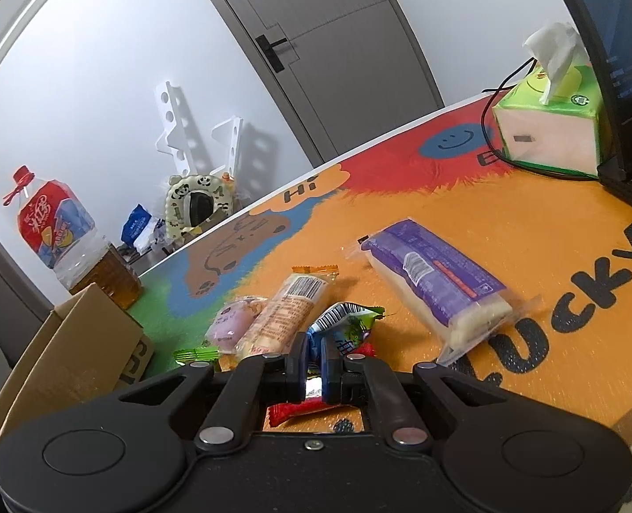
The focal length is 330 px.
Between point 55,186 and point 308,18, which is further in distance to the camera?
point 308,18

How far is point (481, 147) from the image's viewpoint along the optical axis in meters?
0.304

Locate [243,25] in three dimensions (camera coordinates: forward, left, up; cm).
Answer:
(139.7, 37.9, 121.7)

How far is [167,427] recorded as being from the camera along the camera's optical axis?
0.181 ft

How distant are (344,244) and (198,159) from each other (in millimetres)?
1723

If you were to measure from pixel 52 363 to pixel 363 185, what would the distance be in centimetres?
36.1

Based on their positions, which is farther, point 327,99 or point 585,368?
point 327,99

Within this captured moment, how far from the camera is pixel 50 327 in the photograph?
314mm

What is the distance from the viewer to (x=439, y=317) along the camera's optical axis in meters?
0.153

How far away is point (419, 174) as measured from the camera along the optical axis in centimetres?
32.5

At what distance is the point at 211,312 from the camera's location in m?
0.319

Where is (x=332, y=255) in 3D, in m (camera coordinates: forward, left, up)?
(0.290, -0.015, 0.001)

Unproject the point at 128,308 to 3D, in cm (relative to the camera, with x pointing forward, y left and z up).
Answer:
(46.0, 29.8, -8.2)

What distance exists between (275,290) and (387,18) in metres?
1.784

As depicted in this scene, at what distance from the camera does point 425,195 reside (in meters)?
0.290

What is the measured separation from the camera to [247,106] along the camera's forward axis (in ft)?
5.405

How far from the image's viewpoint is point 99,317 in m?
0.256

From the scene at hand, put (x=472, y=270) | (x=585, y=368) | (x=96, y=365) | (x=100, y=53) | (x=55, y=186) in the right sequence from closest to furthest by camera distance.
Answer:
(x=585, y=368) < (x=472, y=270) < (x=96, y=365) < (x=55, y=186) < (x=100, y=53)

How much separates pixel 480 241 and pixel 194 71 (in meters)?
1.806

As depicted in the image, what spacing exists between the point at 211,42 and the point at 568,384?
1.907m

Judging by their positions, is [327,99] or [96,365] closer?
[96,365]

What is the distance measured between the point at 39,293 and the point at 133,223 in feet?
4.143

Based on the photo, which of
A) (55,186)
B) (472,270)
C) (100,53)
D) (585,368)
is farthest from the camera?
(100,53)
